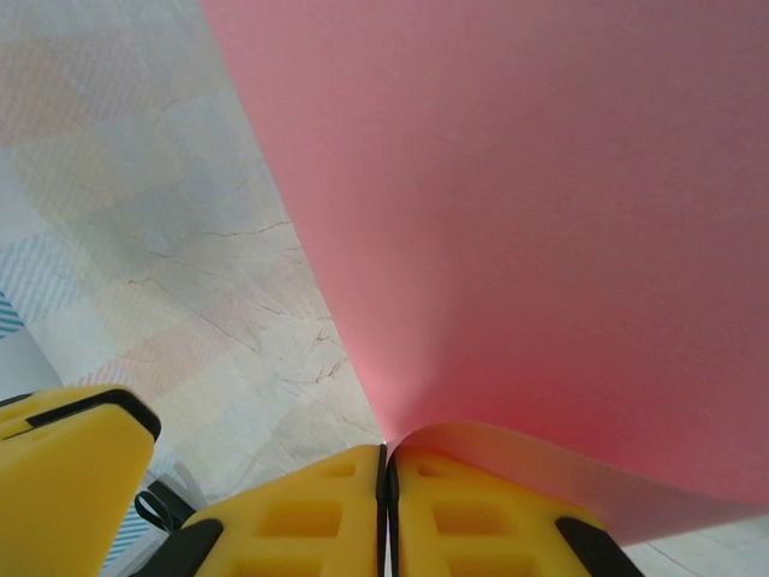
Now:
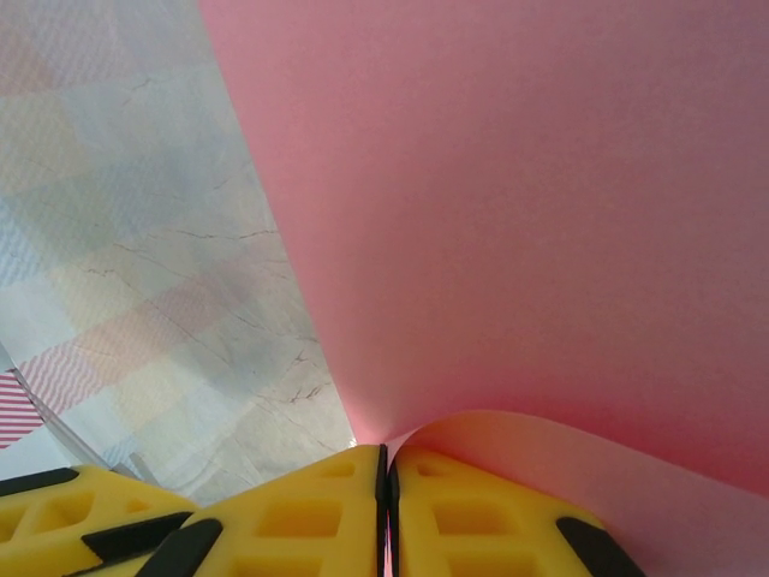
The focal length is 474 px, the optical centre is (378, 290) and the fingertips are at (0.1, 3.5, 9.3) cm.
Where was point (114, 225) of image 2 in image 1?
[150, 235]
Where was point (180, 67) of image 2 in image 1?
[200, 85]
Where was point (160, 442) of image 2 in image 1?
[201, 444]
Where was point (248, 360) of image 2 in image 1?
[274, 346]
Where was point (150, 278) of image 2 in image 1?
[184, 280]
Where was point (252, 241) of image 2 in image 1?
[271, 232]
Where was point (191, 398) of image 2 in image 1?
[226, 392]
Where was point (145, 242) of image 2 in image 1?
[178, 247]
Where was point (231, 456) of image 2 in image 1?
[265, 445]
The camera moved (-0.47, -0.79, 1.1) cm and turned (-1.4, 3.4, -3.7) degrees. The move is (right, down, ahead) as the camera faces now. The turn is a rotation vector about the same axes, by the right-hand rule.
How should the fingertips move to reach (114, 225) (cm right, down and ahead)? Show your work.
In image 1: (150, 235)
Lens distortion: small
Without the rotation = (150, 235) rotated by (1.4, -3.4, 3.7) degrees = (118, 205)
Disparity in y = 205 - 225 = -20 px
Pixels from centre = 205 - 290 = -85 px
Depth = (focal length × move down - pixels from centre × move ahead) / disparity = (474 × (-0.79) - (-85) × 1.1) / (-20) = (-374.46 - (-93.5)) / (-20) = -280.96 / (-20) = 14.0 cm
Right of the camera = (x - centre x) × depth / focal length = (114 - 378) × 14.0 / 474 = -7.8 cm
Down from the camera = (y - centre y) × depth / focal length = (225 - 290) × 14.0 / 474 = -1.9 cm
From the fingertips = (right, down, depth) - fingertips = (-7.8, -1.9, 14.0) - (0.1, 3.5, 9.3) = (-7.9, -5.4, 4.7) cm
Would the fingertips close on that exact spot? no
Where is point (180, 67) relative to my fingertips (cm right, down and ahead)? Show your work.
In image 1: (200, 85)
Lens distortion: small, but the point shifts too little to triangulate reliably
Depth by eye ≈ 8.9 cm
Right of the camera = (x - centre x) × depth / focal length = (180 - 378) × 8.9 / 474 = -3.7 cm
Down from the camera = (y - centre y) × depth / focal length = (67 - 290) × 8.9 / 474 = -4.2 cm
From the fingertips = (right, down, depth) - fingertips = (-3.7, -4.2, 8.9) - (0.1, 3.5, 9.3) = (-3.8, -7.7, -0.4) cm
Would the fingertips close on that exact spot? no
